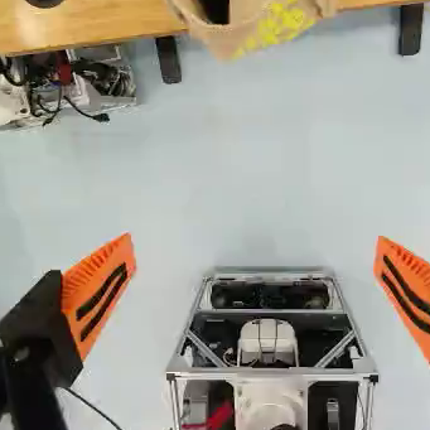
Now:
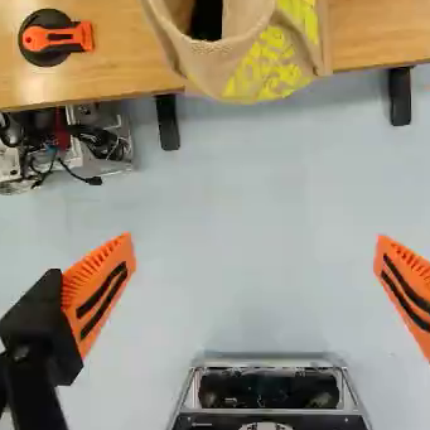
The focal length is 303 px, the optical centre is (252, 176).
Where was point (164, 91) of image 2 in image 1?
[167, 33]
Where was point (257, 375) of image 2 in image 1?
[260, 284]
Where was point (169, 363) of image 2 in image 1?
[184, 275]
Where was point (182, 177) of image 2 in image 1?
[185, 110]
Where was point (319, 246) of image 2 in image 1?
[318, 176]
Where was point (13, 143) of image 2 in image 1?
[18, 81]
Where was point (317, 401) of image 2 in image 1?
[310, 303]
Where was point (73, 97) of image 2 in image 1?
[76, 41]
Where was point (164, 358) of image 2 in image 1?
[179, 272]
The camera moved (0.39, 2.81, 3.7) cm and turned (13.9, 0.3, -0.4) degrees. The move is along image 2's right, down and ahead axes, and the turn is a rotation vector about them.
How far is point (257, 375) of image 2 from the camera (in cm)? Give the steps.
In image 1: (260, 284)
Lens distortion: small
With the camera's turn undone = (260, 284) rotated by (-13.9, -0.3, 0.4) degrees = (258, 377)
Parallax in y = 377 - 375 = 2 px, too small to triangulate
Depth by eye: about 107.7 cm
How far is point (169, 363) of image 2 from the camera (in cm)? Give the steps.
In image 1: (184, 275)
Lens distortion: small
With the camera's turn undone = (184, 275) rotated by (-13.9, -0.3, 0.4) degrees = (173, 365)
Parallax in x = 173 - 169 = 4 px, too small to triangulate
Depth by eye: about 112.5 cm
